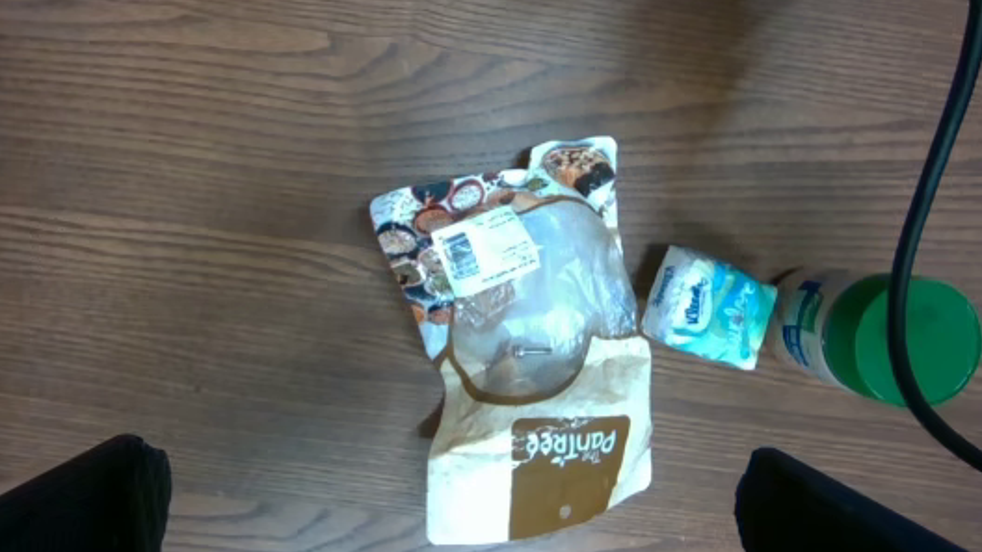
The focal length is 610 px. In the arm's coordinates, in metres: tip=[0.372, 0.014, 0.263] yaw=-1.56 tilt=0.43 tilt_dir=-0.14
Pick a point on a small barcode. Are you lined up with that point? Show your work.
Small barcode: pixel (465, 268)
Going straight down, the gripper lands at: (418, 307)
Error right in the picture ≈ 0.024 m
Error up in the picture ≈ 0.022 m
Picture right, in the arm's axes = (cos(yaw), sin(yaw)) = (cos(-1.56), sin(-1.56)) = (0.011, -1.000)
Picture up, in the arm's axes = (-sin(yaw), cos(yaw)) = (1.000, 0.011)
Move = error right × picture right + error up × picture up = 0.024 × (0.011, -1.000) + 0.022 × (1.000, 0.011) = (0.022, -0.024) m
Target = tip + move = (0.372, 0.014) + (0.022, -0.024) = (0.394, -0.010) m
Length of the move = √(0.022² + (-0.024)²) = 0.033 m
Lined up (within 0.02 m)? 0.033 ≥ 0.02, so no
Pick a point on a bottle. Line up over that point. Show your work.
Bottle: pixel (828, 339)
Going straight down, the gripper lands at: (418, 307)
Error right in the picture ≈ 0.210 m
Error up in the picture ≈ -0.012 m
Picture right, in the arm's axes = (cos(yaw), sin(yaw)) = (cos(-1.56), sin(-1.56)) = (0.011, -1.000)
Picture up, in the arm's axes = (-sin(yaw), cos(yaw)) = (1.000, 0.011)
Move = error right × picture right + error up × picture up = 0.210 × (0.011, -1.000) + (-0.012) × (1.000, 0.011) = (-0.010, -0.210) m
Target = tip + move = (0.372, 0.014) + (-0.010, -0.210) = (0.362, -0.196) m
Length of the move = √((-0.010)² + (-0.210)²) = 0.210 m
Lined up before moving (within 0.02 m)? 0.210 ≥ 0.02, so no
